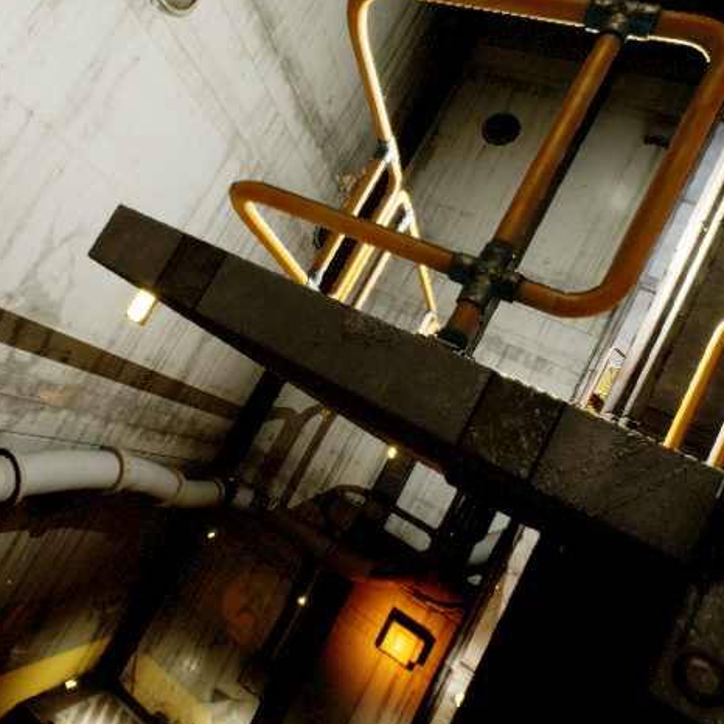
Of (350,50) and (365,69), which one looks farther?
(350,50)

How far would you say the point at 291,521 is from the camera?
955 cm

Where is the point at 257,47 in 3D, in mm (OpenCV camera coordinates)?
(-1506, -4465, 6966)

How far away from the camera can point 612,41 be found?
1.63 m

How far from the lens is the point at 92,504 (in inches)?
314

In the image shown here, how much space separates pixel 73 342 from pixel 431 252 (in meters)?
6.23

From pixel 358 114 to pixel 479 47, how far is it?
473 centimetres

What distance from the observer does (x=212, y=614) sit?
399 inches

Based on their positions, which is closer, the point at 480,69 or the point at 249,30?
the point at 249,30

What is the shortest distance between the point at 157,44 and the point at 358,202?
450 centimetres

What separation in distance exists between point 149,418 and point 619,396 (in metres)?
7.32

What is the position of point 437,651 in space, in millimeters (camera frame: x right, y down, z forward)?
(1333, 5234, 9085)

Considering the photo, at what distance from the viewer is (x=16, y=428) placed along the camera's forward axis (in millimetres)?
6122

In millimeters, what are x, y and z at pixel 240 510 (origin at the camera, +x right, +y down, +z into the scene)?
(-2418, 2915, 9667)

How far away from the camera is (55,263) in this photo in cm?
565

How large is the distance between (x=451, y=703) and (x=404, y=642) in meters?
2.57

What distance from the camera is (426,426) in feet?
4.28

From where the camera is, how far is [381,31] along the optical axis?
949 cm

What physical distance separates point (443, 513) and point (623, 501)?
8971 mm

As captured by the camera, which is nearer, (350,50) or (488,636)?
(488,636)

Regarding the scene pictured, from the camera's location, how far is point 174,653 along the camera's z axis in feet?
33.1

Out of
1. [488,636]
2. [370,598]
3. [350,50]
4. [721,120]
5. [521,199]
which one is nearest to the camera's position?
[521,199]

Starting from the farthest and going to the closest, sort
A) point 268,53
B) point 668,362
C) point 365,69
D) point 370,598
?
point 370,598
point 268,53
point 668,362
point 365,69
